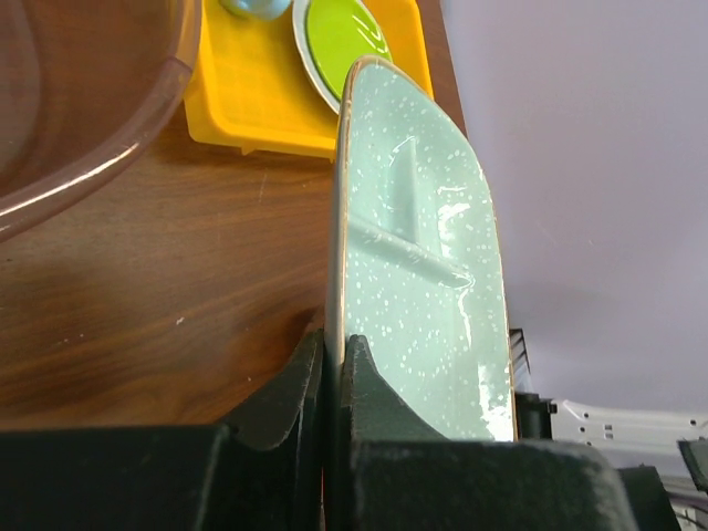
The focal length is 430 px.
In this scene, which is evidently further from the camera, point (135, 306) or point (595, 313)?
point (595, 313)

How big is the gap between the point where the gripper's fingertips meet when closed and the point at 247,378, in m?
0.285

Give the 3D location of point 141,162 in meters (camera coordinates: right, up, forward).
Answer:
(-0.182, 0.088, 0.353)

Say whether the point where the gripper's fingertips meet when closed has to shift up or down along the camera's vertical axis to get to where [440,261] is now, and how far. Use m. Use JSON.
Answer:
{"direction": "up", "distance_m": 0.028}

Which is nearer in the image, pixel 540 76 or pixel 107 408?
pixel 107 408

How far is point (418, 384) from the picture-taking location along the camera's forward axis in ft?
0.628

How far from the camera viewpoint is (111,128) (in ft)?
1.111

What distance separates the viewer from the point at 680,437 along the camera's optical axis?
501mm

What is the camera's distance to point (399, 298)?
0.627 ft

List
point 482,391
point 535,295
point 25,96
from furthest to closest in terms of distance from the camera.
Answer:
1. point 535,295
2. point 25,96
3. point 482,391

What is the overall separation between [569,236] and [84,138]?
0.778 m

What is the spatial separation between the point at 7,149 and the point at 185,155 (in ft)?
0.421

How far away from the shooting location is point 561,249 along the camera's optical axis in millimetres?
825

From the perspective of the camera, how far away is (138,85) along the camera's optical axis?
0.360m

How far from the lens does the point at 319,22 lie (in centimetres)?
48.6

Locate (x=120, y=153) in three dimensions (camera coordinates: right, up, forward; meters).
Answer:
(-0.106, 0.051, 0.188)

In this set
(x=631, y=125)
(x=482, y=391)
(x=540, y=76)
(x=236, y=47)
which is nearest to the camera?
(x=482, y=391)

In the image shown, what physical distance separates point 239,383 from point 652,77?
2.539ft

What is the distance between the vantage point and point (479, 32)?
0.849 meters

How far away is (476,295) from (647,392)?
74.9 cm

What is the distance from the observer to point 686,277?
2.326 ft

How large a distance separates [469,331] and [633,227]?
0.677 metres

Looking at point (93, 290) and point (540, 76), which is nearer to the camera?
point (93, 290)

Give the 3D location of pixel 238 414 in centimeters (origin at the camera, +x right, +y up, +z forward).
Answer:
(-2.3, -2.7, 7.9)

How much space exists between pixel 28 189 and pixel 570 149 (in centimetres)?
82.7

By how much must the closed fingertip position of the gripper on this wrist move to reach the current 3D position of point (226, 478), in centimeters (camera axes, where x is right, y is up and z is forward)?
(-0.8, -0.1, -9.6)

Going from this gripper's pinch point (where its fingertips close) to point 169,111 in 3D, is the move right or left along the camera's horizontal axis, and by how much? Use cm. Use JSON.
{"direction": "left", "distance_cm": 8.6}
